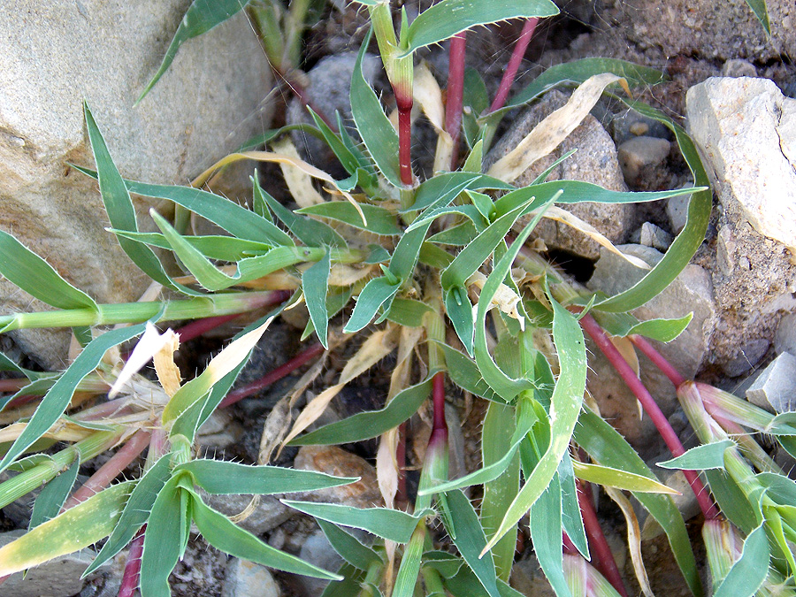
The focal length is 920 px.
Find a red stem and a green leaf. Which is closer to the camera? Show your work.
Red stem: at (649, 410), depth ≈ 24.3 cm
Green leaf: at (559, 414), depth ≈ 19.8 cm
Compare the depths: 19.8 < 24.3
Answer: green leaf
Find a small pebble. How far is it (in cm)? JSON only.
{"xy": [641, 156], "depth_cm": 27.1}
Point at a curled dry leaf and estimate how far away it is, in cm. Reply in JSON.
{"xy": [552, 129], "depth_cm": 25.5}
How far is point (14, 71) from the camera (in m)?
0.23
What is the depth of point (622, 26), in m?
0.29
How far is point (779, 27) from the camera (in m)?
0.26
